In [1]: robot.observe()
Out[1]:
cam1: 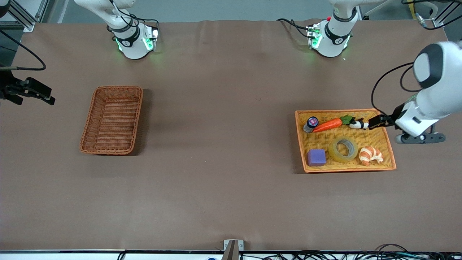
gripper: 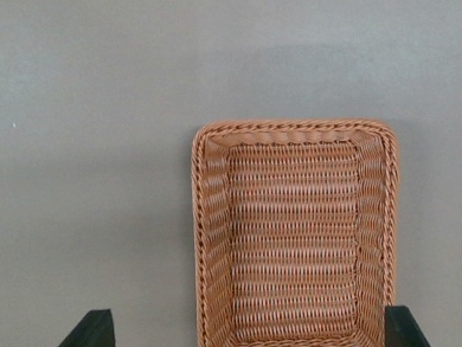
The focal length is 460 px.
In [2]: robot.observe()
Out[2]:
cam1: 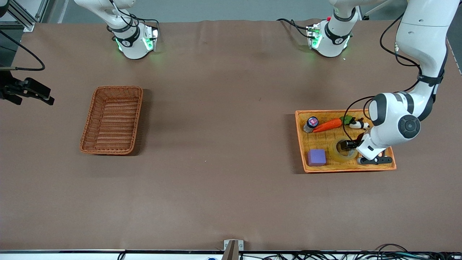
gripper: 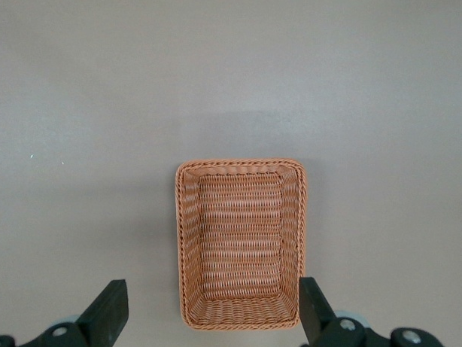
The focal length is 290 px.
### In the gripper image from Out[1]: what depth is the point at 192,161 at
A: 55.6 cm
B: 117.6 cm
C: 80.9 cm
A

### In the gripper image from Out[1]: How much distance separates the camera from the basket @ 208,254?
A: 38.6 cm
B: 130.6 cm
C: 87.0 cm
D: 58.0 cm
D

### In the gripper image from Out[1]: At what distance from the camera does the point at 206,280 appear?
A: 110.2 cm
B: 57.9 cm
B

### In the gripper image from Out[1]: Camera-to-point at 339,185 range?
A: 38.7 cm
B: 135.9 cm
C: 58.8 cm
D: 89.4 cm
C

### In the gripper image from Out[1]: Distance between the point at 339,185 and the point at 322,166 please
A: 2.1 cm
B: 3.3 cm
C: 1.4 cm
B

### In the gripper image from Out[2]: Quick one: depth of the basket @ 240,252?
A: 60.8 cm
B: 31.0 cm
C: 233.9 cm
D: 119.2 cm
A

